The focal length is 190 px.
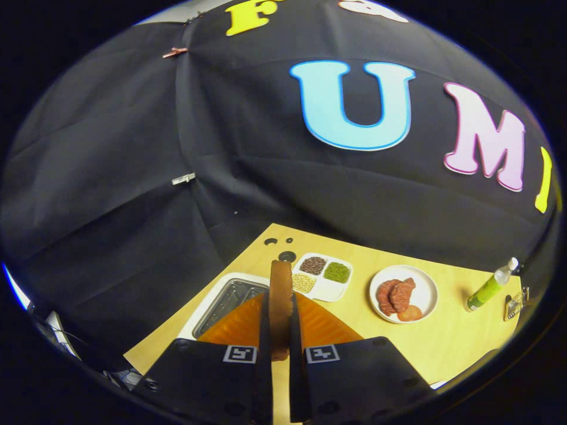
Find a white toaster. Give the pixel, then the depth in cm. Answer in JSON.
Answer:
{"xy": [222, 301], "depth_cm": 27.7}

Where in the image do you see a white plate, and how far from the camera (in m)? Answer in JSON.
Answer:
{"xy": [423, 283], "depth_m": 0.394}

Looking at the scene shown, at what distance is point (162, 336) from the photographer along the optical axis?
30.5 centimetres

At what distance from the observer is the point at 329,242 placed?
2.030 feet

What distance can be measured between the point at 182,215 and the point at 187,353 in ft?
2.56

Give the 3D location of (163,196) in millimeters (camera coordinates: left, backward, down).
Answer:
(463, -644, -77)

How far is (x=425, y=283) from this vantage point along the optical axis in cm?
39.1

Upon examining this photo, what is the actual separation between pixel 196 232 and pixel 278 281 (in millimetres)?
768

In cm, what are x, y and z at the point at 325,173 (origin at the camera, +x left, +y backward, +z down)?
(-12.9, -57.5, -13.7)

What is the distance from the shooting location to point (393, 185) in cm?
48.6

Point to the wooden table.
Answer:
(448, 342)

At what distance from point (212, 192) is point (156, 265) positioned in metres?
0.44

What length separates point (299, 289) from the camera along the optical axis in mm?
443

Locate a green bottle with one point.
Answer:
(489,286)

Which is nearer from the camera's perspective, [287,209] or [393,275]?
[393,275]

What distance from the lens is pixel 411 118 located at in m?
0.35

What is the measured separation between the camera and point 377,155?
0.46m

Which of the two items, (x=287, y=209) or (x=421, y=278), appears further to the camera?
(x=287, y=209)

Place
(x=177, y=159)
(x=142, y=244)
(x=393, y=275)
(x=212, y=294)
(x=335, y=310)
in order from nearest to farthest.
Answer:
1. (x=212, y=294)
2. (x=335, y=310)
3. (x=393, y=275)
4. (x=142, y=244)
5. (x=177, y=159)

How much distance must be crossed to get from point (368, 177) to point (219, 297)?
0.51 meters

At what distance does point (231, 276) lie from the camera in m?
0.32
